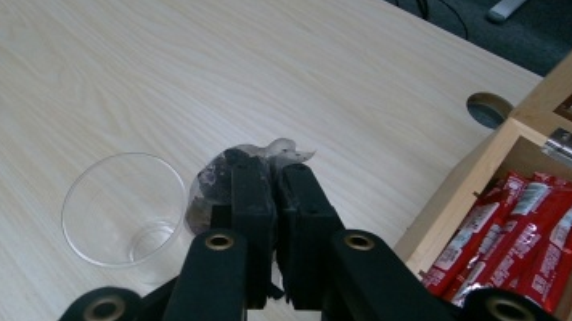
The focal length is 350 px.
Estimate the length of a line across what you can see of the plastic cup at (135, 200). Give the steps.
Actual size: about 7.3 cm
Opposite edges: (69, 245), (177, 173)
Size in pixels = sqrt((177 - 69)^2 + (245 - 173)^2) = 130 px
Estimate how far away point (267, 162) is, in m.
0.121
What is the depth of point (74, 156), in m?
0.323
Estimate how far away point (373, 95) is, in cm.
36.2
